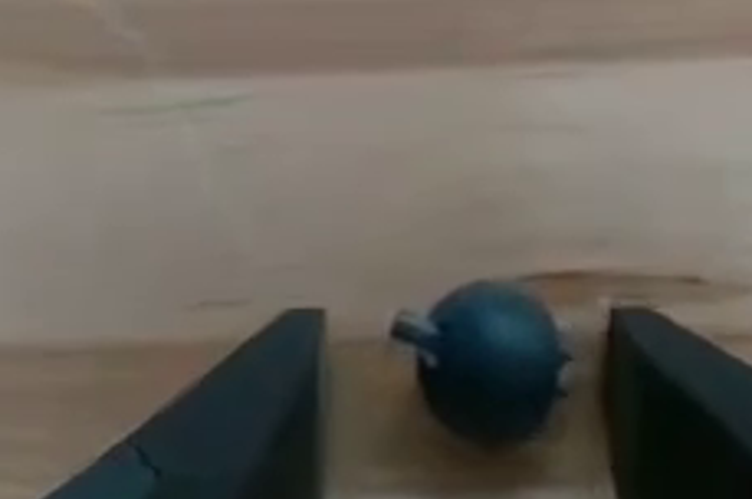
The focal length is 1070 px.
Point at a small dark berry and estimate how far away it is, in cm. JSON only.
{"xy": [494, 362], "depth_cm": 10.3}
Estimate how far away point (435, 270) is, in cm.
11.3
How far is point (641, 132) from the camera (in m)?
0.11
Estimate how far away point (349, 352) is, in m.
0.11
